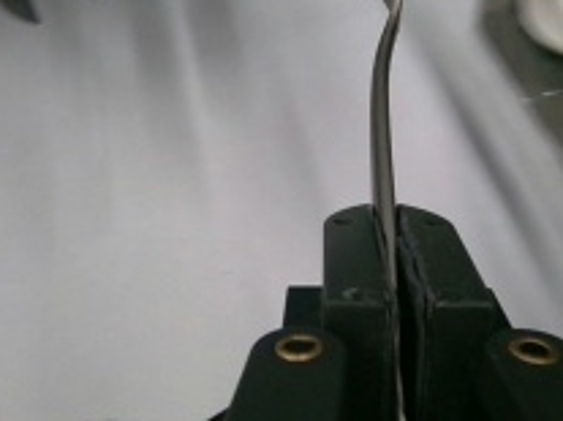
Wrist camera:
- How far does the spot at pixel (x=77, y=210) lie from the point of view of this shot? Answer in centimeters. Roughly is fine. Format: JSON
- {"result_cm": 24}
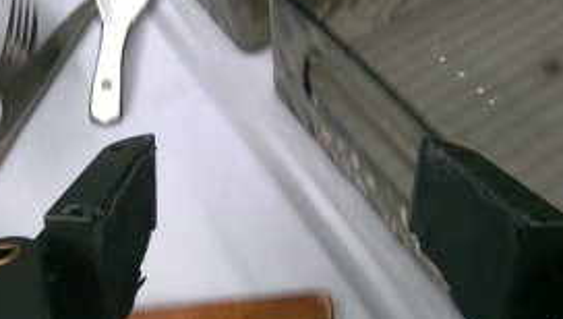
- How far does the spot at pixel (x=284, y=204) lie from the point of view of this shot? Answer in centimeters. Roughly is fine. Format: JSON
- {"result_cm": 21}
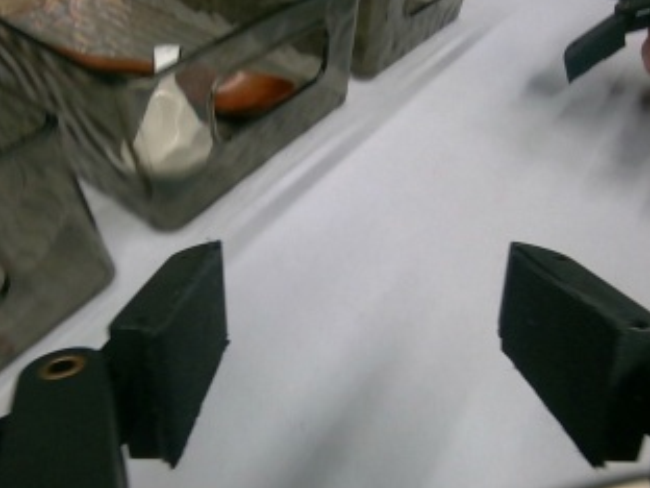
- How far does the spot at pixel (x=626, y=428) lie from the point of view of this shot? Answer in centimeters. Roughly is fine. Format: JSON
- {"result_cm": 7}
